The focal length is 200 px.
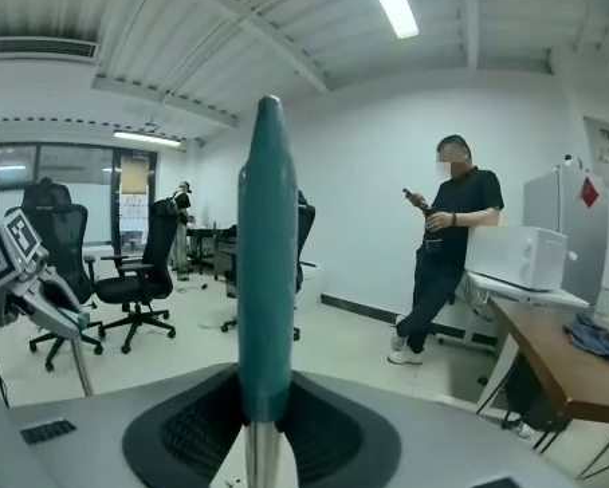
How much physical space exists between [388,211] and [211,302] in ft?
7.11

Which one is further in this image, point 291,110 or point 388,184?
point 291,110

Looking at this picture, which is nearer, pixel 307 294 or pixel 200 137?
pixel 307 294

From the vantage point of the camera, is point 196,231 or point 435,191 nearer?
point 435,191

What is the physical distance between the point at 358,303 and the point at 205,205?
3.36 meters

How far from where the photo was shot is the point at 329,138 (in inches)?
92.57

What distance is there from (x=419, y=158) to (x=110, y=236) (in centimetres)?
511.6

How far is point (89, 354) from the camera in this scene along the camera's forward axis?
2.559 feet

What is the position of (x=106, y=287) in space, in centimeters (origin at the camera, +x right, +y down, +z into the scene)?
(-139.9, 28.1, 100.5)

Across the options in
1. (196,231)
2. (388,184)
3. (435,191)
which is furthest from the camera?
(196,231)

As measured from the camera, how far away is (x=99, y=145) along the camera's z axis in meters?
2.56

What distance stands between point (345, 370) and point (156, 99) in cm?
374.0

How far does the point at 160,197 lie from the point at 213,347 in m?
3.77

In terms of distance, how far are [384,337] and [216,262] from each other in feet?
8.24

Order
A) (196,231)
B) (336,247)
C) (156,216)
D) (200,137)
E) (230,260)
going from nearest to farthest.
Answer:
(156,216), (336,247), (230,260), (196,231), (200,137)

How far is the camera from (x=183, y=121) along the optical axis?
2.99 meters

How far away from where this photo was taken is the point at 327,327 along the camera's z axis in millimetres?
1808

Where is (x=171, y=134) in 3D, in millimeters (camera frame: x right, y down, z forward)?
(-2633, -2359, 3403)

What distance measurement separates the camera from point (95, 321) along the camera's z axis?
1.14 m

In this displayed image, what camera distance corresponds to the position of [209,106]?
2.72 metres

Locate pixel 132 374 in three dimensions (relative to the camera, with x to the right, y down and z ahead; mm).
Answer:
(-1002, 770, 778)

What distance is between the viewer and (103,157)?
2677 millimetres

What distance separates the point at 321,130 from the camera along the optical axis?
2401 millimetres
